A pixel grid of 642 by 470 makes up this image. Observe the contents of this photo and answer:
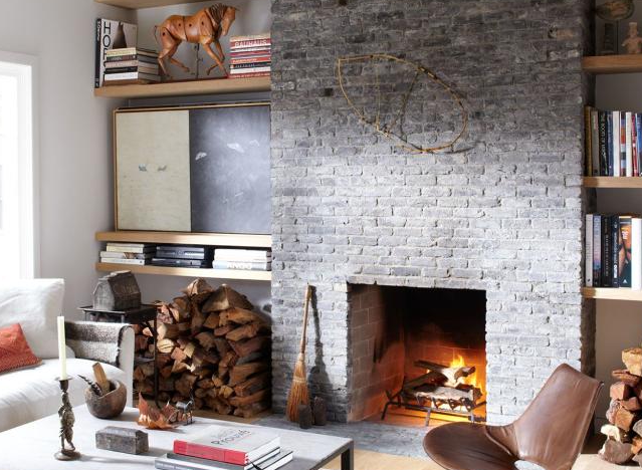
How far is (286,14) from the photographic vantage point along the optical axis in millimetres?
5024

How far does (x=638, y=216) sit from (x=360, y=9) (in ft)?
5.90

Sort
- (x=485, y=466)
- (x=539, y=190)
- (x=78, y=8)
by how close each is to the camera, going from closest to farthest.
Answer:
(x=485, y=466) < (x=539, y=190) < (x=78, y=8)

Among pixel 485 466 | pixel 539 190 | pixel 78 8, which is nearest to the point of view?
pixel 485 466

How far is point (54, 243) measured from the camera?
542 centimetres

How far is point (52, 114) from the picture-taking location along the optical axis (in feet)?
17.6

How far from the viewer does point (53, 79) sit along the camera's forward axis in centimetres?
535

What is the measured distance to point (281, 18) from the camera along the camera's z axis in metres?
5.04

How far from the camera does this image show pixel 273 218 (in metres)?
5.18

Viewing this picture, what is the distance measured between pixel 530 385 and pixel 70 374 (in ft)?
7.40

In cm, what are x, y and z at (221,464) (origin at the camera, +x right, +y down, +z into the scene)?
(-33, 75, 304)

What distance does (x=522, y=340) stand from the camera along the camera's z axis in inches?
181

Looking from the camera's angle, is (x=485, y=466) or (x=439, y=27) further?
(x=439, y=27)

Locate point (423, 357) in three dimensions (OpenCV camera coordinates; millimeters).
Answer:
(611, 723, 5488)

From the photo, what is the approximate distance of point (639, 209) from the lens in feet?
15.3

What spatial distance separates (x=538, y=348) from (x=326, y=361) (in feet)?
3.87

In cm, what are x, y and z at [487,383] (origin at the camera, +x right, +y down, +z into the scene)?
(85, 75, 472)

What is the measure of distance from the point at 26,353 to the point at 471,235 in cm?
228

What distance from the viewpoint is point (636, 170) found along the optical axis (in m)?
4.36

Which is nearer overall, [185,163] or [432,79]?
[432,79]

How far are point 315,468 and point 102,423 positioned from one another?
0.96 meters

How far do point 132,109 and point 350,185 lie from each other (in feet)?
5.51
